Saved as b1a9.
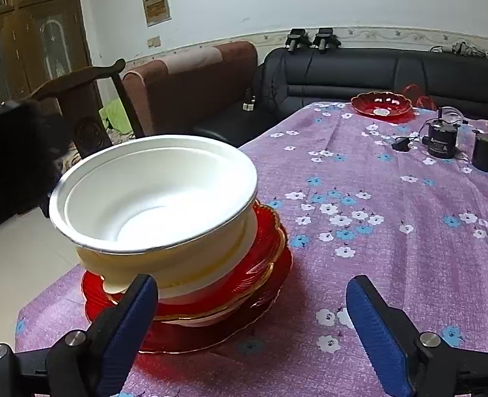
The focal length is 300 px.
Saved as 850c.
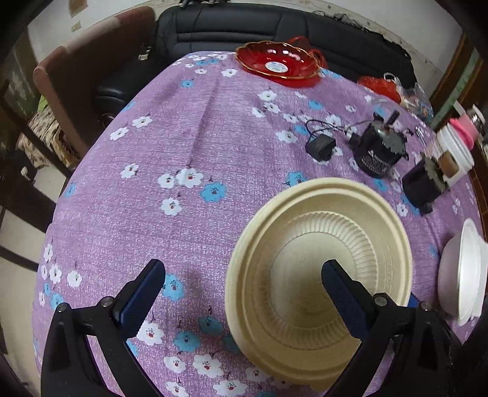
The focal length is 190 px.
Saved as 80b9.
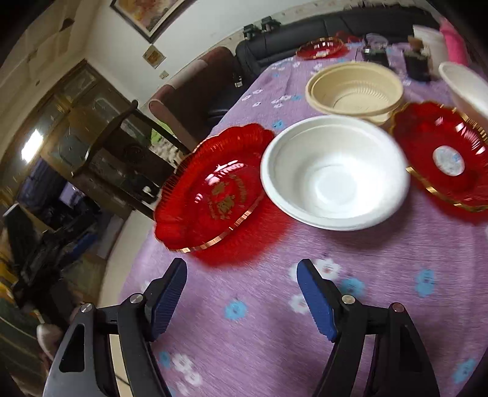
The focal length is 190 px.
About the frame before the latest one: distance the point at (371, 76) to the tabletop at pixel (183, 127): 1290 mm
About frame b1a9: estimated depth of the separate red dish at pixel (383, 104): 712 mm
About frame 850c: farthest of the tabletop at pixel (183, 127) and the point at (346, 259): The tabletop at pixel (183, 127)
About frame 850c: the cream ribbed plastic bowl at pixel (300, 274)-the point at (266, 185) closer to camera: The cream ribbed plastic bowl at pixel (300, 274)
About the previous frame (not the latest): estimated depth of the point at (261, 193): 178 mm
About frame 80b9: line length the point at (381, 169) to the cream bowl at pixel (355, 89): 195 mm
